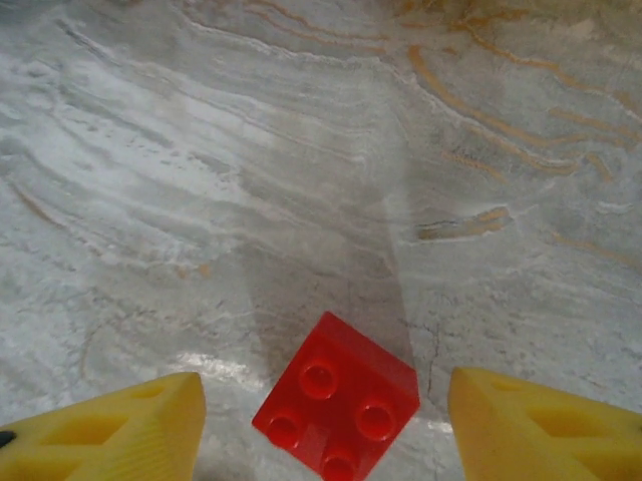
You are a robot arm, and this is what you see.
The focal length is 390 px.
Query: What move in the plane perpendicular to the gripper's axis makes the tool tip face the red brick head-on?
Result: Right: 0.3 cm; down: 0.2 cm
